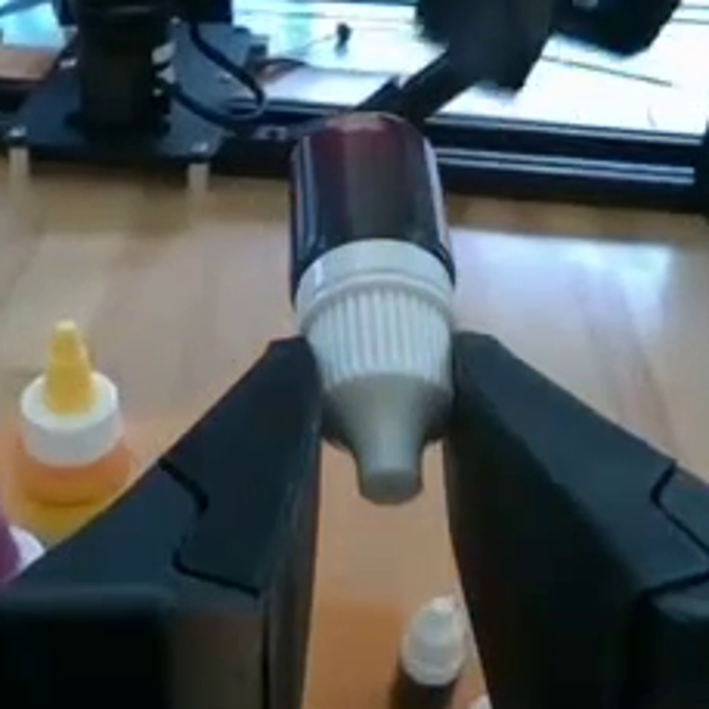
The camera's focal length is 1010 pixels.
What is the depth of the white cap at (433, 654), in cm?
28.2
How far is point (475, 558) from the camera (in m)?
0.088
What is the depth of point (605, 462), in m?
0.074
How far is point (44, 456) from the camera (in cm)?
27.8
